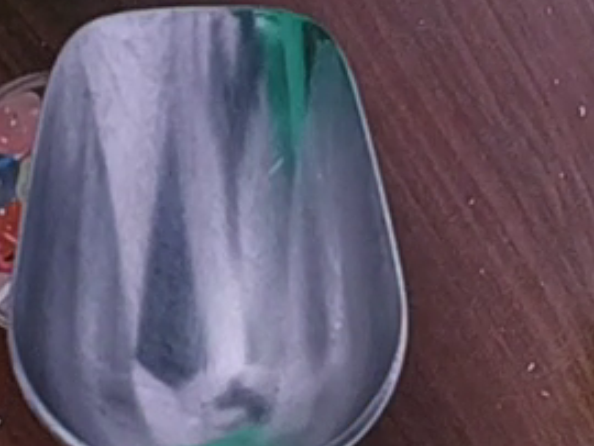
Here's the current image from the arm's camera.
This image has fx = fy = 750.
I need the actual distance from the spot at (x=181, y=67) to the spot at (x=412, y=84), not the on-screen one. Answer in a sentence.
They're about 25.9 cm apart.

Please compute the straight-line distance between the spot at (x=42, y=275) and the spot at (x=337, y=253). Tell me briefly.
About 4.6 cm apart.

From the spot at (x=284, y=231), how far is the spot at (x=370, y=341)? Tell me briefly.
Just about 2.4 cm.

